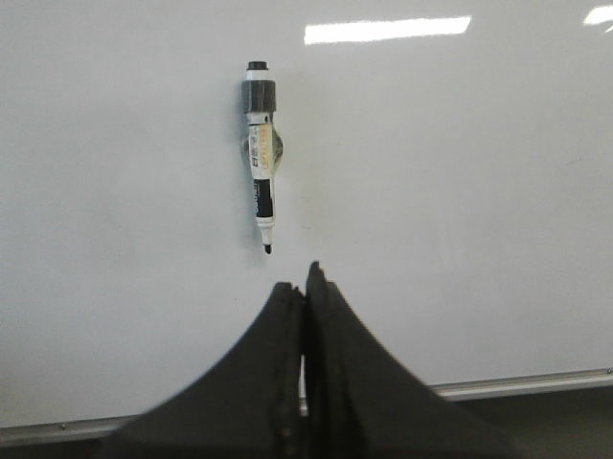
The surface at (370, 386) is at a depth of 7.4 cm.
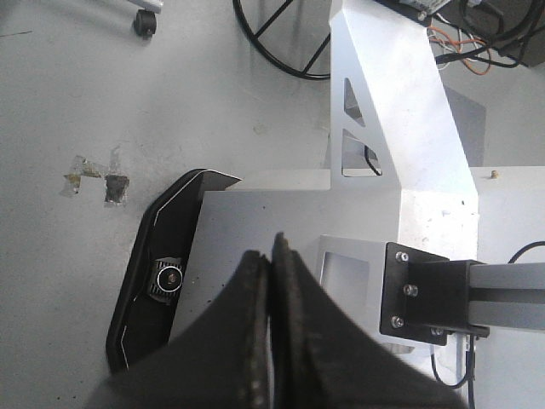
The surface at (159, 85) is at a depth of 107.2 cm.
